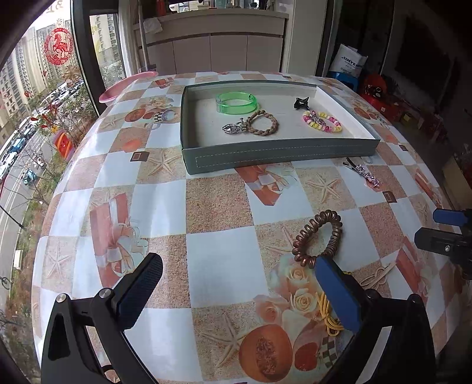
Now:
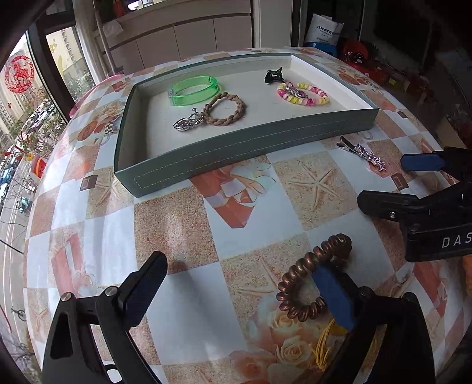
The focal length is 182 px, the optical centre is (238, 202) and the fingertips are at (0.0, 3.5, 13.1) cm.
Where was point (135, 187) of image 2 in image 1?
[192, 165]
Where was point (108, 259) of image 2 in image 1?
[156, 216]
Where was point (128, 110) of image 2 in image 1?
[183, 107]
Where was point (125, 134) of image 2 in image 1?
[184, 125]
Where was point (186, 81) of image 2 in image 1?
[230, 94]
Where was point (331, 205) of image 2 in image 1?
[334, 202]
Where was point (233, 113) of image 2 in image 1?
[269, 128]
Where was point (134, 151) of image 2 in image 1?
[188, 140]
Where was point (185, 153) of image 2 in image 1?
[234, 148]
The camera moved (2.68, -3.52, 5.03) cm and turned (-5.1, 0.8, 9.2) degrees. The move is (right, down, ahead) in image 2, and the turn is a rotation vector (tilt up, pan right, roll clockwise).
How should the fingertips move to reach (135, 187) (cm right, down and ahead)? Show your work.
Same point in image 1: (192, 165)
Lens distortion: too large to triangulate
Estimated depth ≈ 13.3 cm
Right of the camera ≈ -8.5 cm
Down from the camera ≈ -1.2 cm
From the fingertips = (right, down, depth) - fingertips = (-8.5, -1.2, 13.3) - (0.0, 3.5, 13.1) = (-8.5, -4.7, 0.2) cm
If I closed now, would that point be between the fingertips? no
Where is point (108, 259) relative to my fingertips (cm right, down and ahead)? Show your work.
Same point in image 1: (156, 216)
Lens distortion: too large to triangulate
Estimated depth ≈ 11.7 cm
Right of the camera ≈ -10.7 cm
Down from the camera ≈ 4.7 cm
From the fingertips = (right, down, depth) - fingertips = (-10.7, 4.7, 11.7) - (0.0, 3.5, 13.1) = (-10.7, 1.2, -1.4) cm
If I closed now, would that point be between the fingertips? no
